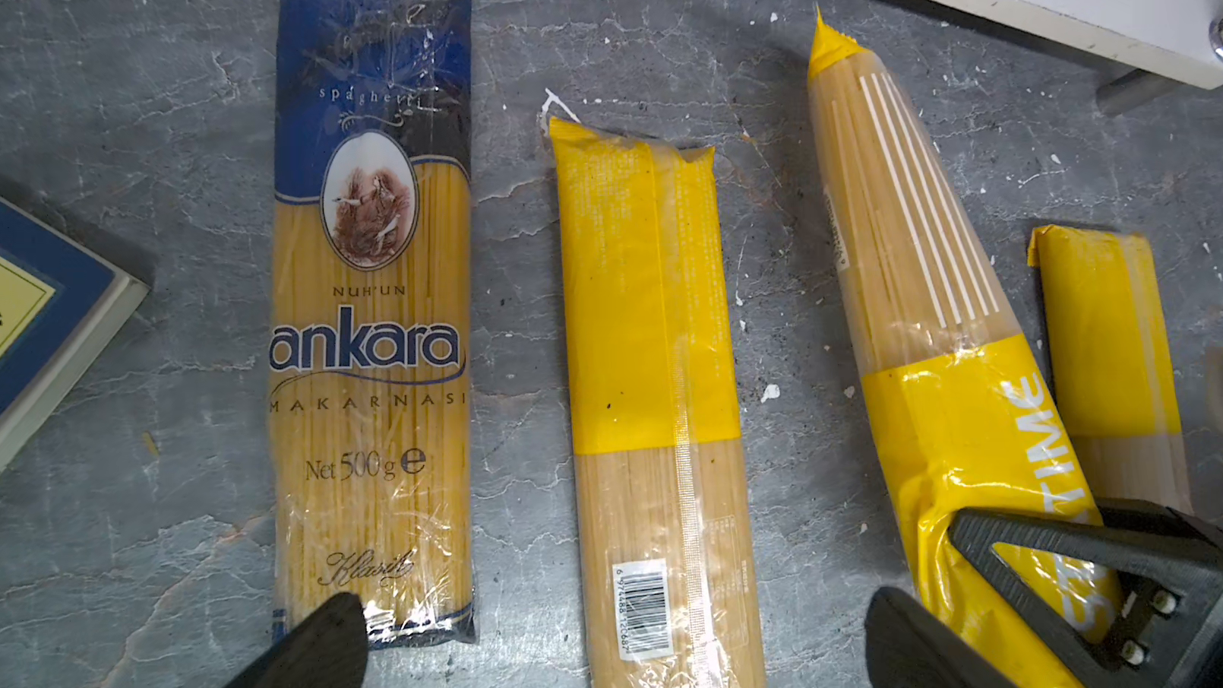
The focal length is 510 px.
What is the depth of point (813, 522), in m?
0.28
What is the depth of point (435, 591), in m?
0.20
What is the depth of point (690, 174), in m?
0.26
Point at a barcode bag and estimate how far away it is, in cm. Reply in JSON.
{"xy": [673, 623], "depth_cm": 22.8}
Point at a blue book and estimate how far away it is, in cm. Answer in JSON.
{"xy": [24, 299], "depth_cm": 18.9}
